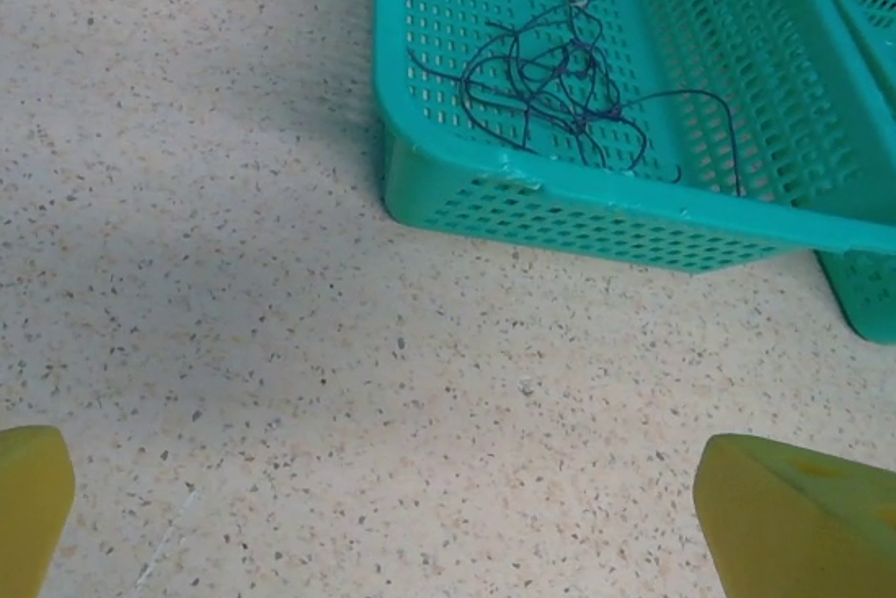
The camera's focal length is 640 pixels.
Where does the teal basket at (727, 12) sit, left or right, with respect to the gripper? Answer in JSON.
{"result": "right"}
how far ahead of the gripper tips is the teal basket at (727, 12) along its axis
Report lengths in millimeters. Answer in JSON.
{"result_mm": 352}
